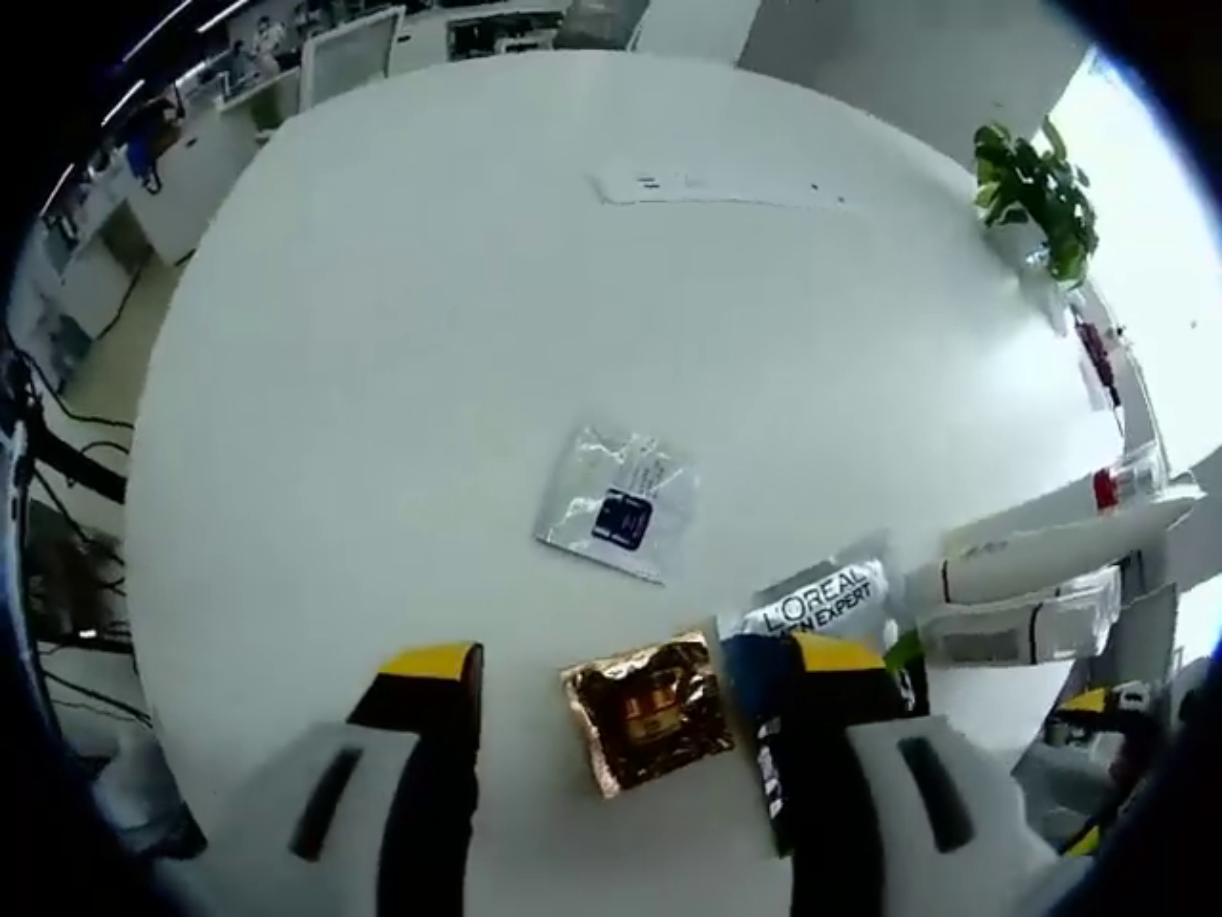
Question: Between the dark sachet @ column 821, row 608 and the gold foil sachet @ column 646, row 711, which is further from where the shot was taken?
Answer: The dark sachet.

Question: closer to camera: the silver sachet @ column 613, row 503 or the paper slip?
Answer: The silver sachet.

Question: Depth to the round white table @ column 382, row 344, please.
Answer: 0.193 meters.

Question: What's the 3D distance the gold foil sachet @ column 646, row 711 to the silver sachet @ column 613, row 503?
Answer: 0.094 meters.

